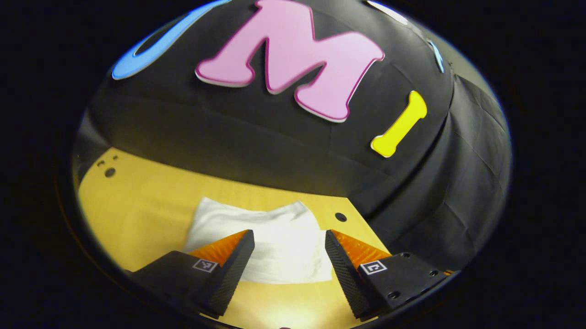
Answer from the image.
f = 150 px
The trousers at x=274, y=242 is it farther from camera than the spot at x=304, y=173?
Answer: No.
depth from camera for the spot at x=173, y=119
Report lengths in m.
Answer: 0.236
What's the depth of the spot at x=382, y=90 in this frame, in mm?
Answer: 275
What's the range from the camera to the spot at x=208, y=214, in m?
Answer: 0.293
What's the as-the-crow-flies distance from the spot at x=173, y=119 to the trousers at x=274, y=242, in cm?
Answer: 40.4
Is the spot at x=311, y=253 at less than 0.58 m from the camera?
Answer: Yes.
